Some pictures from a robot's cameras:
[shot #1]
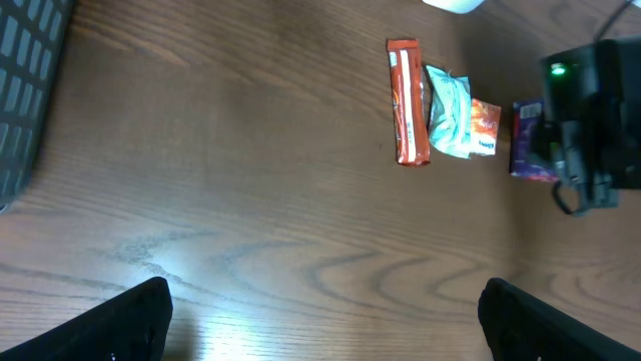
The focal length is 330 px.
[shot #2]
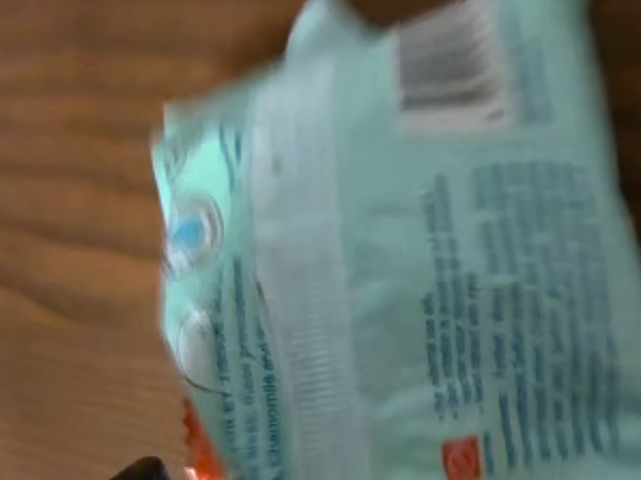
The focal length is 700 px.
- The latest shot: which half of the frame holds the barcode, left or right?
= right
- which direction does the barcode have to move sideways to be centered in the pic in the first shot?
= left
